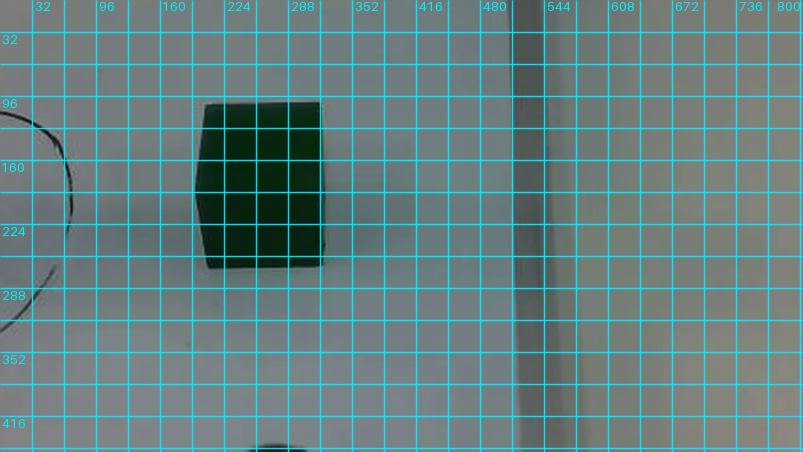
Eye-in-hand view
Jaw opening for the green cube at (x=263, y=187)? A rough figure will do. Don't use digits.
five centimetres
